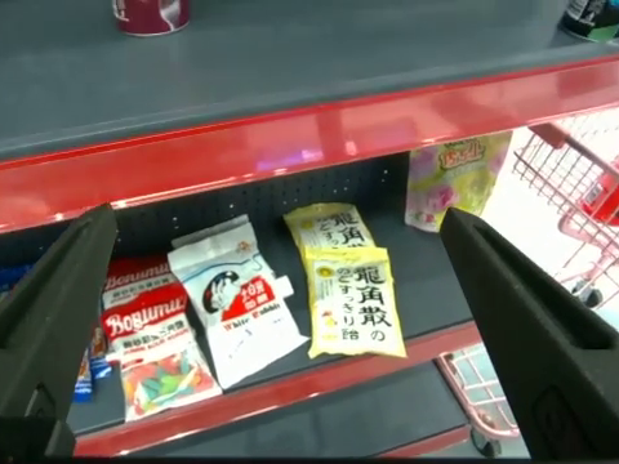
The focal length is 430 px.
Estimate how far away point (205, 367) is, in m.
0.577
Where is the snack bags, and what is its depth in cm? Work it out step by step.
Location: (353, 303)
Endpoints: (311, 303), (394, 301)
Apparent size = √((394 - 311)² + (303 - 301)²) = 83 px
Actual size ≈ 12.2 cm
Depth = focal length × actual size / apparent size = 430 × 12.2 / 83 = 63.2 cm
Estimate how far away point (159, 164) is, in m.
0.260
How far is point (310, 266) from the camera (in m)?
0.682
